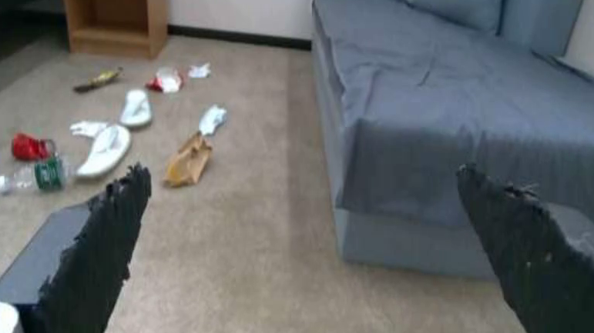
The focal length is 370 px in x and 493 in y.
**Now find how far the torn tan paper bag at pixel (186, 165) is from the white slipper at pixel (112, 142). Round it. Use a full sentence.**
The direct distance between the white slipper at pixel (112, 142) and the torn tan paper bag at pixel (186, 165) works out to 27 cm.

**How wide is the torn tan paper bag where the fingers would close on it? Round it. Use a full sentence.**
The torn tan paper bag is approximately 9 cm in width.

